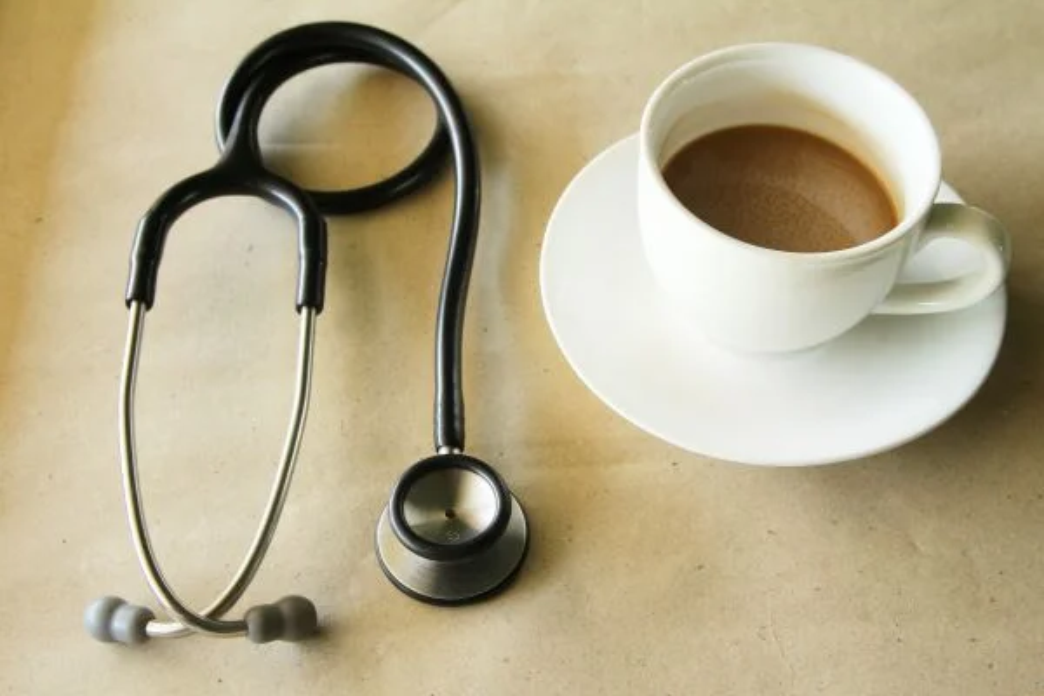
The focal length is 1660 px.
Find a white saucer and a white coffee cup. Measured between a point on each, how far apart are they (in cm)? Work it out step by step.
White saucer: pixel (731, 387), depth ≈ 49.5 cm
White coffee cup: pixel (780, 277), depth ≈ 45.7 cm
Gap across the image ≈ 3.2 cm
Depth gap = 49.5 − 45.7 = 3.8 cm
Straight-line distance = √(gap across the image² + depth gap²) = √(3.2² + 3.8²) = 5.0 cm
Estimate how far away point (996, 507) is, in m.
0.497
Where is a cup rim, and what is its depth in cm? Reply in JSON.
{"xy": [820, 53], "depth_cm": 49.9}
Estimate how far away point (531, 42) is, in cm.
61.4
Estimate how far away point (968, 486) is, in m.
0.501
